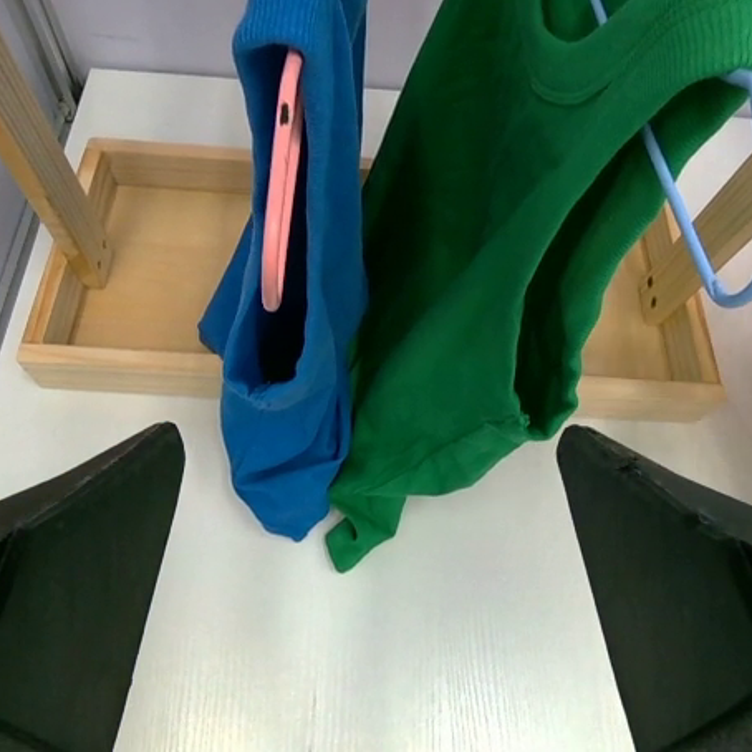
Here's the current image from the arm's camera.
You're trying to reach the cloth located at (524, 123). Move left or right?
right
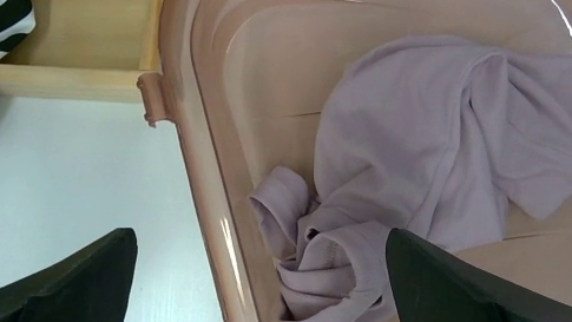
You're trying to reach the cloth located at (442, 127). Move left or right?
right
